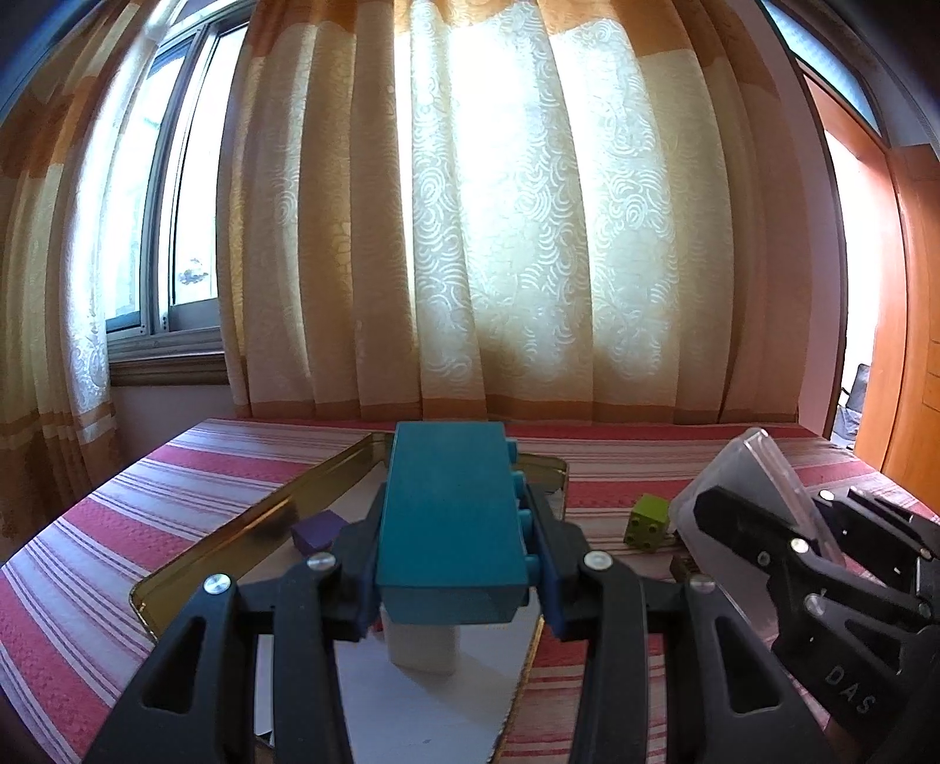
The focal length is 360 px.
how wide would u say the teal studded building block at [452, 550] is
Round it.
4 centimeters
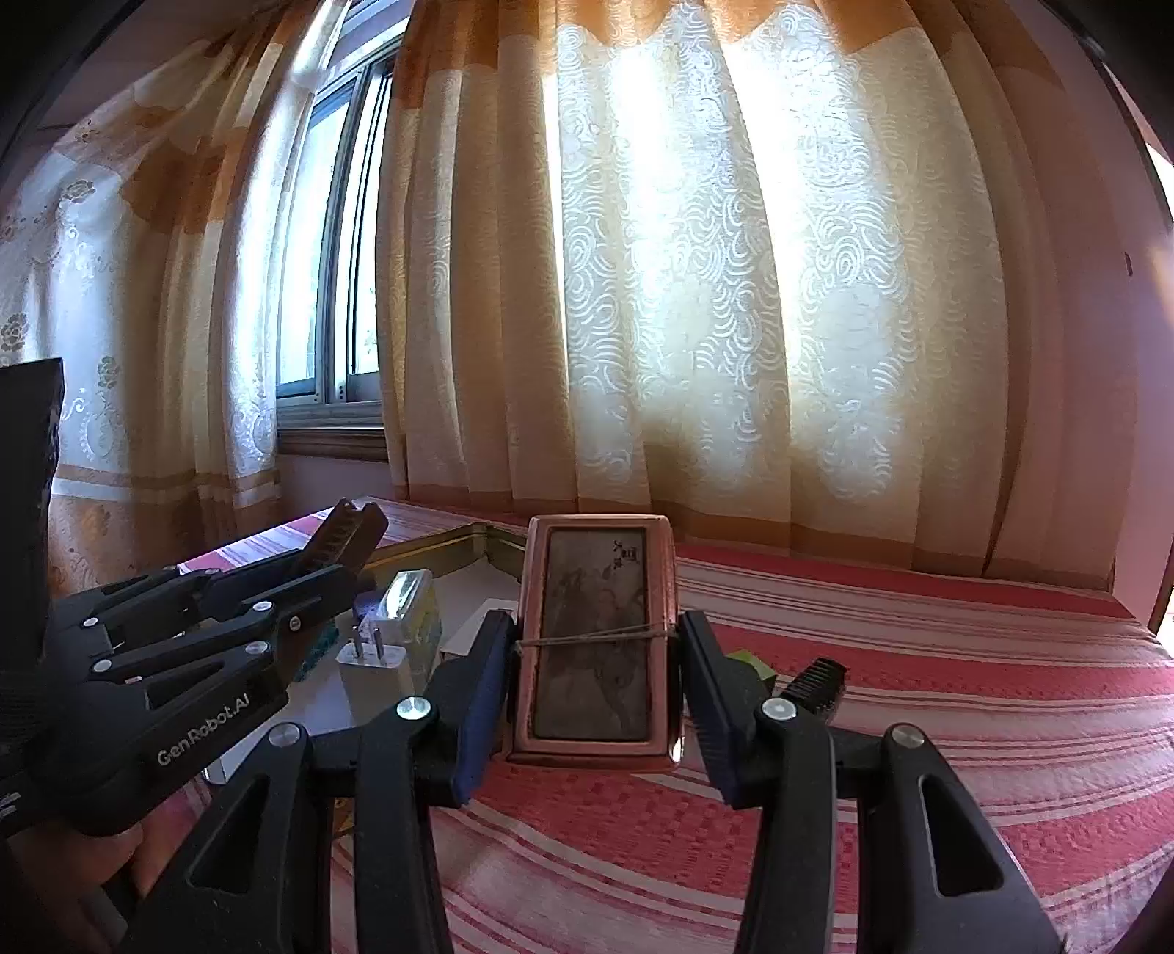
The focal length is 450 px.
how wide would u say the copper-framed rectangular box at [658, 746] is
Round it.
4 centimeters
